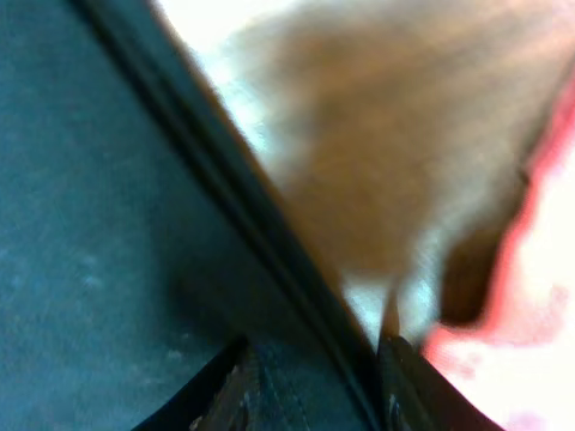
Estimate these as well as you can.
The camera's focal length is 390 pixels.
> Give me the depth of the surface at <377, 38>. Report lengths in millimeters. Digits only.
68
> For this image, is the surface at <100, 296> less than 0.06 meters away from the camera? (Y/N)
N.
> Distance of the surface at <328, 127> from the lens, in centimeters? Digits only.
7.5
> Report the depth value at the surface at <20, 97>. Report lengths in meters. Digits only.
0.078
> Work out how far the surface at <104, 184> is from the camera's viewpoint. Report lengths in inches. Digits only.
3.3
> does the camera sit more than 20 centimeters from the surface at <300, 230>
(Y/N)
N.
